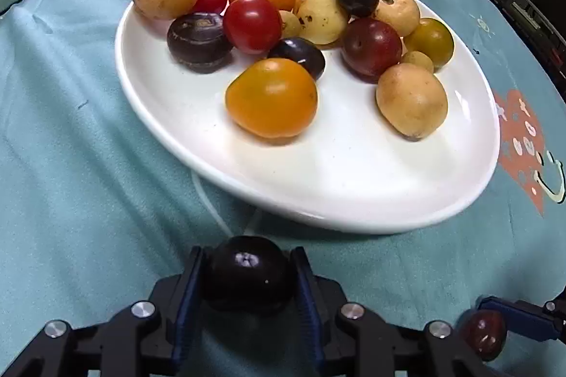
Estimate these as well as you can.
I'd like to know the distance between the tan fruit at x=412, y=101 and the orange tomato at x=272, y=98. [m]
About 0.080 metres
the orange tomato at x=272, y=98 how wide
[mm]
About 40 millimetres
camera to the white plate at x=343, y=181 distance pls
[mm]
About 141 millimetres
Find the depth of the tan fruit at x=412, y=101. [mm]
About 139 millimetres
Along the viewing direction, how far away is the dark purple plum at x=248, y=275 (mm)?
About 103 millimetres
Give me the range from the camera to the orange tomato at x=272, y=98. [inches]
About 4.8 inches
